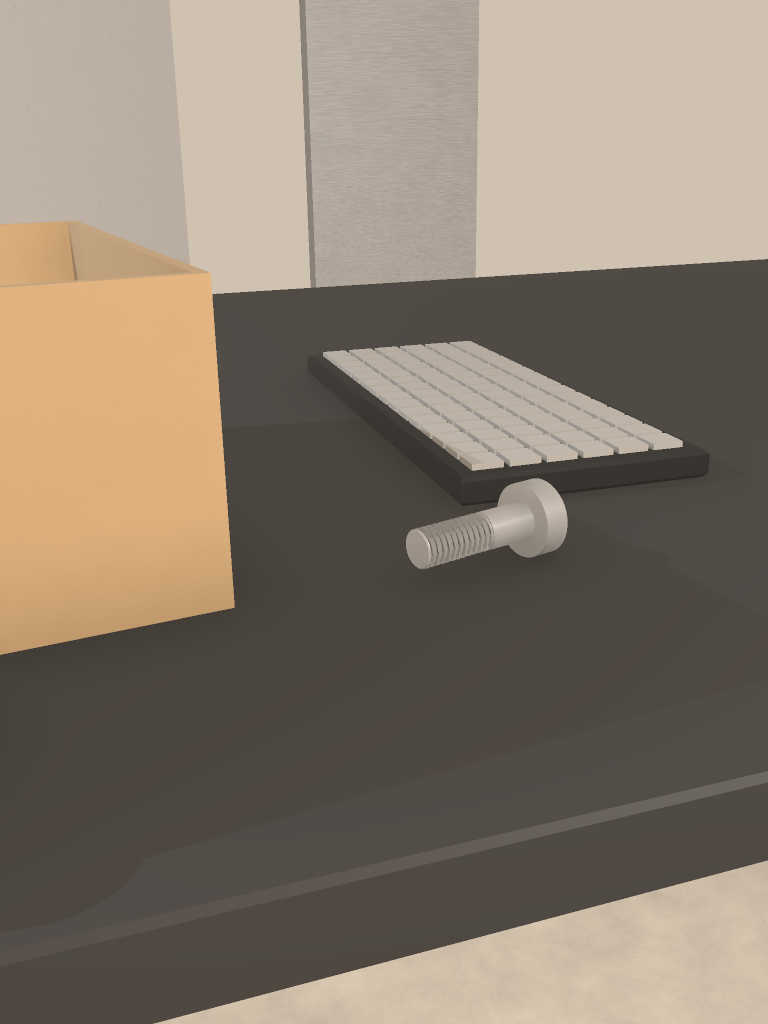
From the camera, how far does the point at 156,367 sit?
342mm

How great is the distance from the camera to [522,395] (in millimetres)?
607

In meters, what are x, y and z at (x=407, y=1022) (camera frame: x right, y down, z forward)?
(0.024, 0.517, 1.059)

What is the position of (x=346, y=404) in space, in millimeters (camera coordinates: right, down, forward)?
(-23, -67, 653)

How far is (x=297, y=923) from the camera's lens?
0.243m

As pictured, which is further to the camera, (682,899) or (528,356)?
(682,899)

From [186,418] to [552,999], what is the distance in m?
0.940

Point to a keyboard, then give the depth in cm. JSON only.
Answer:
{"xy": [498, 422], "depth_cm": 55.2}

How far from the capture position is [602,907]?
121.1 centimetres

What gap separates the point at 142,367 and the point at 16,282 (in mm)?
255

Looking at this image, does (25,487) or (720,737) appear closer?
(720,737)

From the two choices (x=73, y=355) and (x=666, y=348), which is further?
(x=666, y=348)

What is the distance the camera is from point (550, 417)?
560 millimetres

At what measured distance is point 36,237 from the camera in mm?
552

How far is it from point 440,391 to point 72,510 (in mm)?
320

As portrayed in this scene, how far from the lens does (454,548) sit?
1.283ft

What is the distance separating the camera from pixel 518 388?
62.6 centimetres

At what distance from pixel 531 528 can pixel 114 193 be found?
16.107 feet
